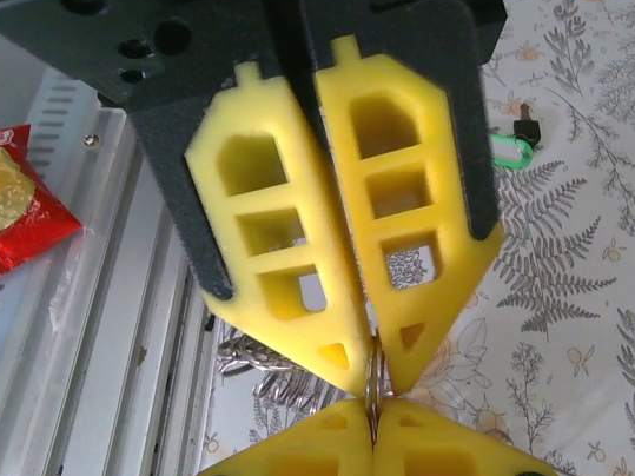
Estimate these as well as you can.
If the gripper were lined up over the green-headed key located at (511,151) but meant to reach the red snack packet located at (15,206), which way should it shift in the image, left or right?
Left

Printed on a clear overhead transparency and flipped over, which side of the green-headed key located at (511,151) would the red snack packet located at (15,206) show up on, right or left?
Right

